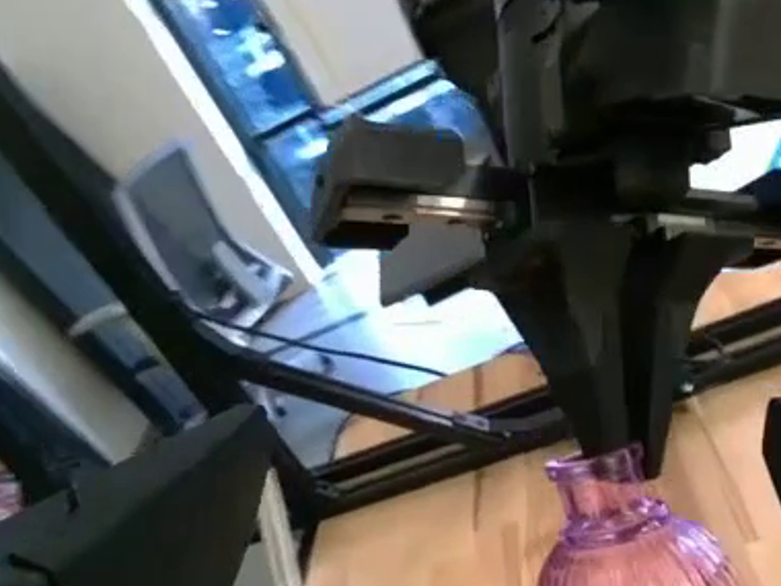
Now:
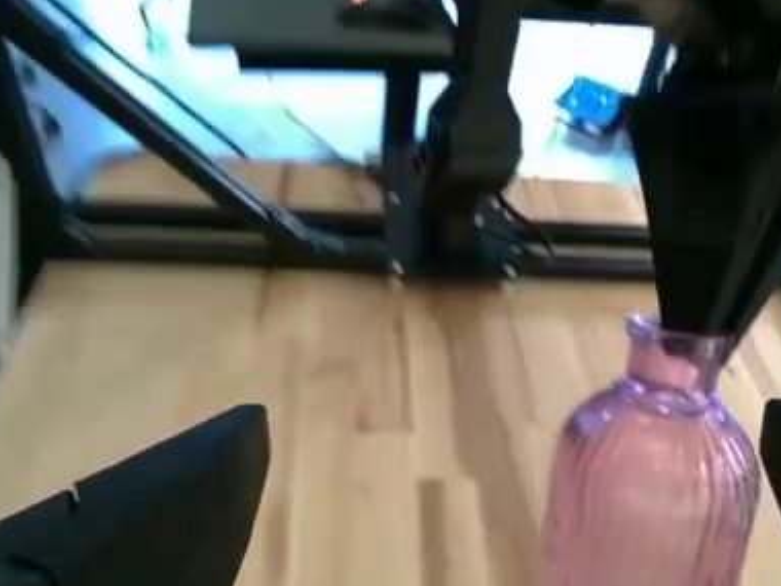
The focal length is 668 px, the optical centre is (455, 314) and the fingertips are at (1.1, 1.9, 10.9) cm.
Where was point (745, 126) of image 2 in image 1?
[546, 263]
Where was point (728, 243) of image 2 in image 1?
[586, 366]
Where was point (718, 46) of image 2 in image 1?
[500, 218]
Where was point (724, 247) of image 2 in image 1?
[586, 370]
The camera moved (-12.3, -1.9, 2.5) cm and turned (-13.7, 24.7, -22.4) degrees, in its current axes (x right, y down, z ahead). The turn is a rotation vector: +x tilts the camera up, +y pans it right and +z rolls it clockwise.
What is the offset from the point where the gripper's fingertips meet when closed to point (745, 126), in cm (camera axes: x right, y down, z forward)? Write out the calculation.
Match in image 1: (546, 263)
Lens distortion: small
Corrected for the turn = (546, 263) rotated by (13.7, -24.7, 22.4) degrees = (303, 77)
Parallax in x = 303 − 745 = -442 px
Pixels from centre = 303 − 455 = -152 px
Depth = (focal length × move right − pixels from centre × move ahead) ÷ parallax = (668 × (-12.3) − (-152) × 2.5) ÷ (-442) = (-8216.4 − (-380)) ÷ (-442) = -7836.4 ÷ (-442) = 17.7 cm
Right of the camera = (x − centre x) × depth ÷ focal length = (745 − 455) × 17.7 ÷ 668 = 7.7 cm
Down from the camera = (y − centre y) × depth ÷ focal length = (126 − 314) × 17.7 ÷ 668 = -5.0 cm
From the fingertips = (right, down, depth) − fingertips = (7.7, -5.0, 17.7) − (1.1, 1.9, 10.9) = (6.6, -6.9, 6.8) cm
Between the fingers? no
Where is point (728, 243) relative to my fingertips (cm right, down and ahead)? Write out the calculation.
Match in image 1: (586, 366)
Lens distortion: small
Corrected for the turn = (586, 366) rotated by (13.7, -24.7, 22.4) degrees = (301, 196)
Parallax in x = 301 − 728 = -427 px
Pixels from centre = 301 − 455 = -154 px
Depth = (focal length × move right − pixels from centre × move ahead) ÷ parallax = (668 × (-12.3) − (-154) × 2.5) ÷ (-427) = (-8216.4 − (-385)) ÷ (-427) = -7831.4 ÷ (-427) = 18.3 cm
Right of the camera = (x − centre x) × depth ÷ focal length = (728 − 455) × 18.3 ÷ 668 = 7.5 cm
Down from the camera = (y − centre y) × depth ÷ focal length = (243 − 314) × 18.3 ÷ 668 = -1.9 cm
From the fingertips = (right, down, depth) − fingertips = (7.5, -1.9, 18.3) − (1.1, 1.9, 10.9) = (6.4, -3.8, 7.4) cm
Between the fingers? no
